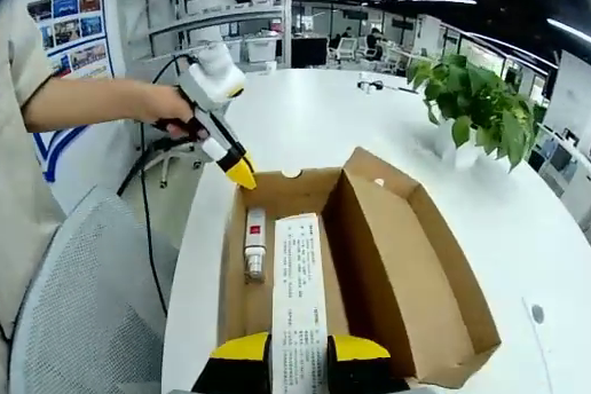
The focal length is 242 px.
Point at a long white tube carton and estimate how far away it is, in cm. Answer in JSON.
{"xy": [299, 314], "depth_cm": 11.1}
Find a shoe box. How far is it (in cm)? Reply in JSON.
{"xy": [391, 268], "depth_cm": 23.1}
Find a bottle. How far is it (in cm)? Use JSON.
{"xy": [254, 243], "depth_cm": 32.1}
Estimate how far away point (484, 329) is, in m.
0.22
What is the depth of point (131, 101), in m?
0.22
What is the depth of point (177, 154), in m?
1.77
